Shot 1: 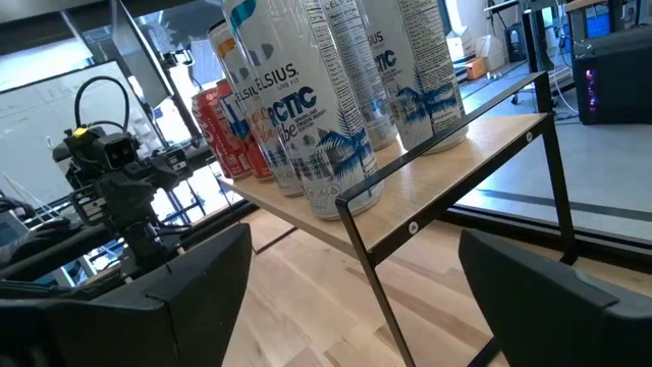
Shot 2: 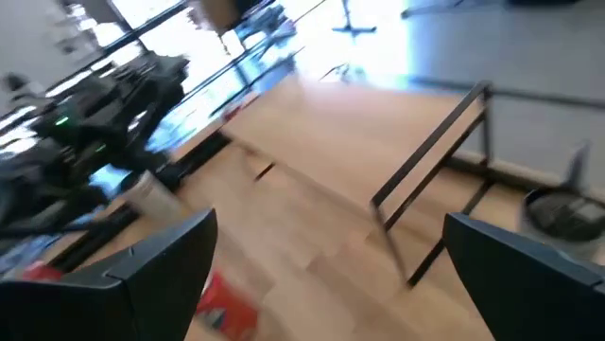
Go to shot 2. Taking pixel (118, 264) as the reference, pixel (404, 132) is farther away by 33.1 cm.
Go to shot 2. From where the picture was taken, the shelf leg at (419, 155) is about 32.0 cm away.
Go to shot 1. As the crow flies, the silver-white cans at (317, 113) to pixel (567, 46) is 438.1 cm.
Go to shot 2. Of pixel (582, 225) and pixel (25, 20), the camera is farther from pixel (25, 20).
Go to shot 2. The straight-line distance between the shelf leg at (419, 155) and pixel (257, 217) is 36.3 cm.
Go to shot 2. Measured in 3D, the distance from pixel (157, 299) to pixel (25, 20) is 280.6 cm.
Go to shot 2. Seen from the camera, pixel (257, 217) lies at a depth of 59.4 cm.
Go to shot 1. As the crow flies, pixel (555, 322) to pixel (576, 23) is 339.6 cm.
